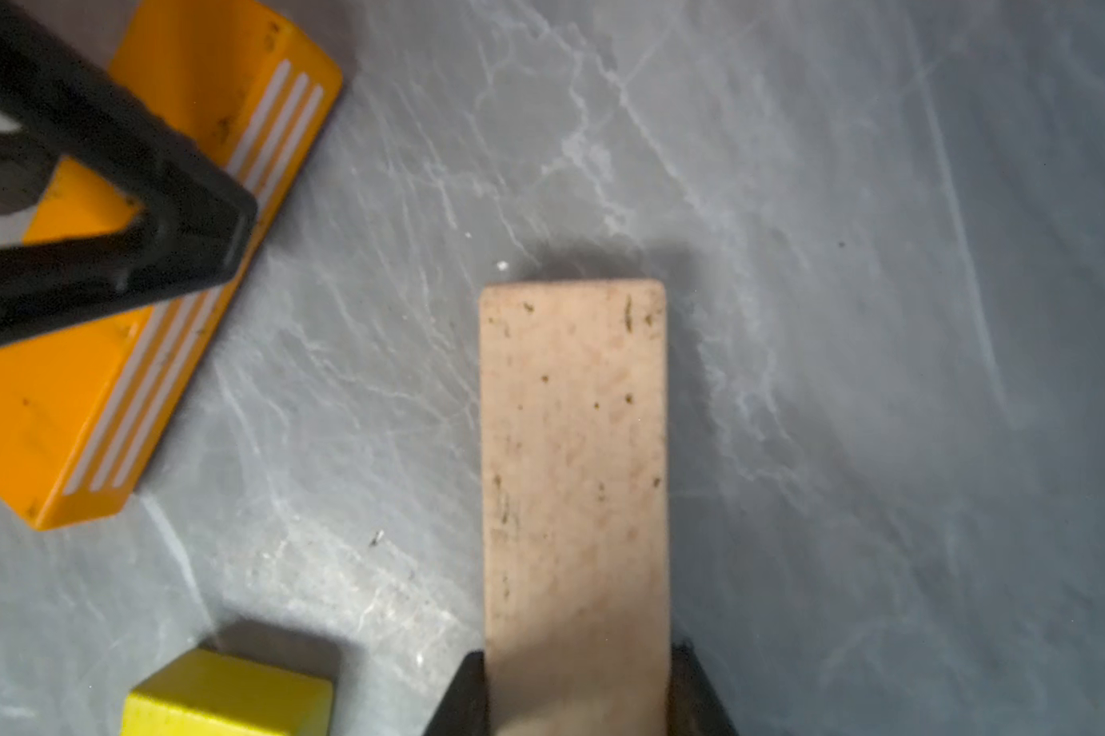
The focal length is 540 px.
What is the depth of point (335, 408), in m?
0.101
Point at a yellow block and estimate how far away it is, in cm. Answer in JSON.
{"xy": [223, 730], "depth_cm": 8.8}
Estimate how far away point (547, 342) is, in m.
0.082
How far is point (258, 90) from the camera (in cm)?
8.2
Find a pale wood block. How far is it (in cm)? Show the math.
Pixel: (576, 447)
Opposite edges: (484, 575), (667, 572)
Apparent size = √((667 - 484)² + (575 - 572)²) = 183 px
Real size ≈ 2.8 cm
Distance from the camera = focal length × real size / apparent size = 540 × 2.8 / 183 = 8.3 cm
